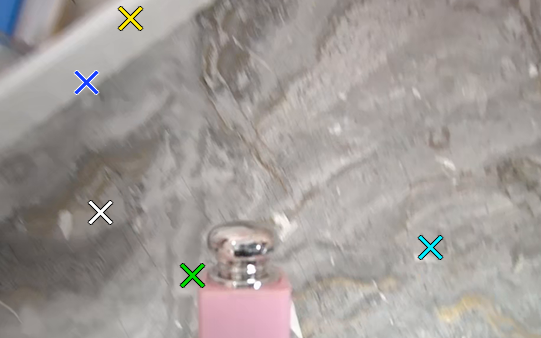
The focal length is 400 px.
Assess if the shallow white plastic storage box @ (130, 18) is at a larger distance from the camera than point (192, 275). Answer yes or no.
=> No.
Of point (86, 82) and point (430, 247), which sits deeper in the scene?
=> Point (430, 247).
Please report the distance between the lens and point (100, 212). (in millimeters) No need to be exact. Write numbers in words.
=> Two hundred one millimetres.
